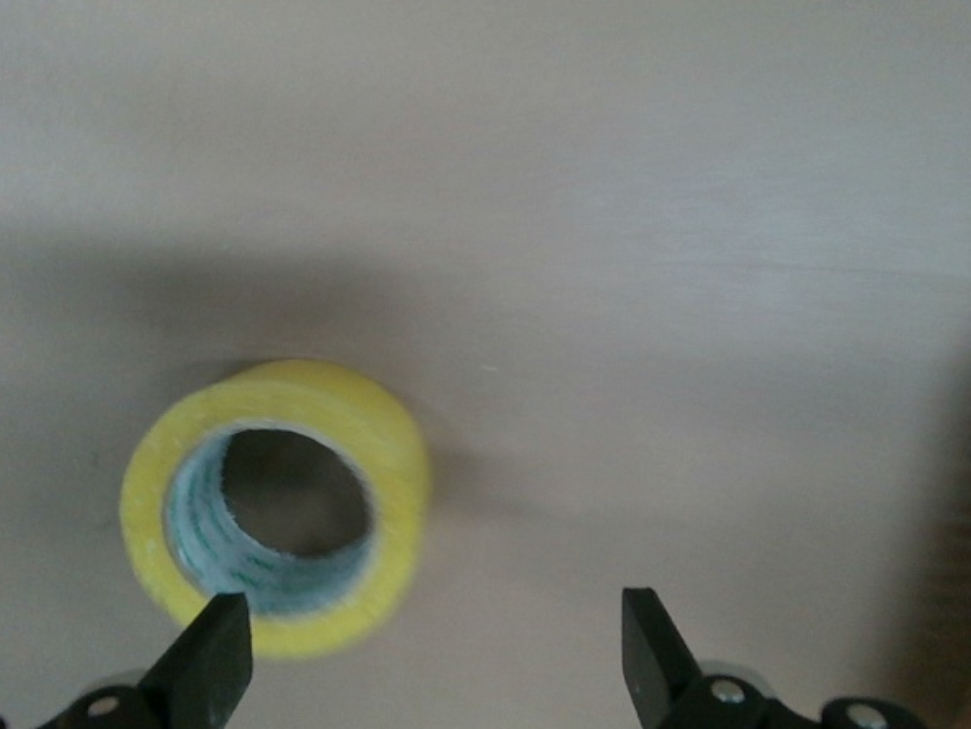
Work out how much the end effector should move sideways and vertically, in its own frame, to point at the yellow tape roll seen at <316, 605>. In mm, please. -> 49mm to the left, 36mm down
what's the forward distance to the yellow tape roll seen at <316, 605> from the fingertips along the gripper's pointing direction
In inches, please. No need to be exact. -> 3in
